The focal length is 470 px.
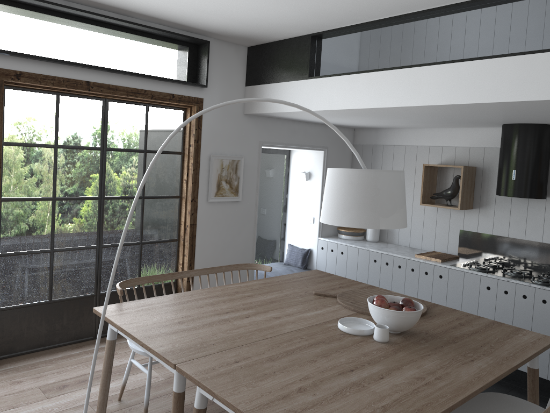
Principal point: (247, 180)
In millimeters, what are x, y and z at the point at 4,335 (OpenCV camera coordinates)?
(-1923, 1223, 3753)

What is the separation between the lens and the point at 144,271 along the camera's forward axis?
4.53 m

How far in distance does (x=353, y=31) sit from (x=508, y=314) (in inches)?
112

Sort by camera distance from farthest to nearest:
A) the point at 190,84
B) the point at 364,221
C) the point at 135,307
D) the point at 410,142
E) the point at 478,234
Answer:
the point at 410,142
the point at 478,234
the point at 190,84
the point at 135,307
the point at 364,221

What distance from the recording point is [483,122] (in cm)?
448

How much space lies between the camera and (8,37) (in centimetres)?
359

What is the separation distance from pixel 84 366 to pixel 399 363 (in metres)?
2.52

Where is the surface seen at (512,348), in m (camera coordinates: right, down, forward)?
(1.45, 0.91, 2.60)

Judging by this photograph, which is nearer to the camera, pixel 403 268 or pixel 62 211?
pixel 62 211

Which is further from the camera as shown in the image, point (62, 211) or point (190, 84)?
point (190, 84)

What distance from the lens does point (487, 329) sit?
113 inches

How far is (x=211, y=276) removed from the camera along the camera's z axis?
16.0ft

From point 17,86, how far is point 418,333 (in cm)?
334

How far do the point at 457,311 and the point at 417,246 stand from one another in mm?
2397

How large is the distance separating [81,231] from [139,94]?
1.29 meters

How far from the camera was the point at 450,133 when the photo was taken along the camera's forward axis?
207 inches

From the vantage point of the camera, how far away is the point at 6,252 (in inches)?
146

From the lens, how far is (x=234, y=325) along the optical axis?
106 inches

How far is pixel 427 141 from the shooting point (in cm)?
546

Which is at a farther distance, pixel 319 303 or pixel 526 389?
pixel 526 389

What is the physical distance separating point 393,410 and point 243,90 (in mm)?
3654

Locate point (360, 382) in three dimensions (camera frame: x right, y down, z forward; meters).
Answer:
(0.50, 0.89, 2.09)

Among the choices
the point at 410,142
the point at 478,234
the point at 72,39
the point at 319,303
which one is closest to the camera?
the point at 319,303
